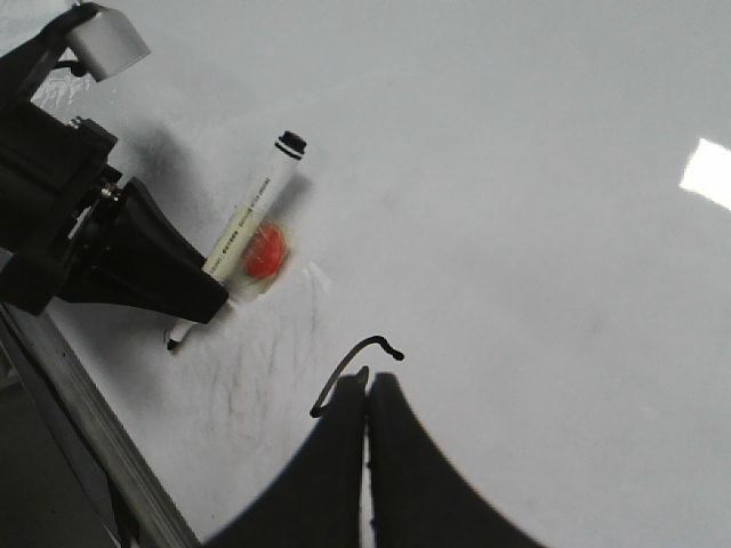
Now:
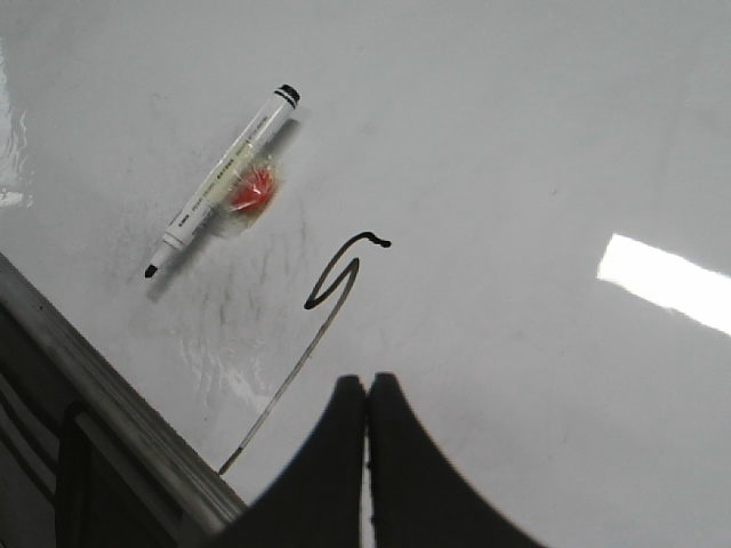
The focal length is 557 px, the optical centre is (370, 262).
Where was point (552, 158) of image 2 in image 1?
[595, 284]
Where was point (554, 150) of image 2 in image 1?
[599, 273]
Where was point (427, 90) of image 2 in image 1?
[460, 159]
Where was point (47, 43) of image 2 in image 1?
hidden
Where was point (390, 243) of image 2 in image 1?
[402, 356]
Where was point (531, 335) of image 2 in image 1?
[543, 507]
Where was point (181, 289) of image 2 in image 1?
[192, 363]
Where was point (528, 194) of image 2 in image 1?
[561, 327]
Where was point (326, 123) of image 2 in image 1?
[343, 184]
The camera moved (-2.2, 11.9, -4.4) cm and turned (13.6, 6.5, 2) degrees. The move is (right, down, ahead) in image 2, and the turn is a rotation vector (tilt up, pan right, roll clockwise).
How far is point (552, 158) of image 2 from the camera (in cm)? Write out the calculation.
Match in image 1: (595, 284)
Lens distortion: small
Without the rotation = (595, 284) rotated by (-13.6, -6.5, -2) degrees = (534, 410)
Parallax in y = 410 - 158 = 252 px
Pixels from centre = 410 - 262 = 148 px
Depth = (focal length * move down - pixels from centre * move ahead) / parallax = (557 * 11.9 - 148 * (-4.4)) / 252 = (6628.3 - (-651.2)) / 252 = 7279.5 / 252 = 28.9 cm
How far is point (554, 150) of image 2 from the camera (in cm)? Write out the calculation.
Match in image 1: (599, 273)
Lens distortion: small
Without the rotation = (599, 273) rotated by (-13.6, -6.5, -2) degrees = (536, 398)
Parallax in y = 398 - 150 = 248 px
Pixels from centre = 398 - 262 = 136 px
Depth = (focal length * move down - pixels from centre * move ahead) / parallax = (557 * 11.9 - 136 * (-4.4)) / 248 = (6628.3 - (-598.4)) / 248 = 7226.7 / 248 = 29.1 cm
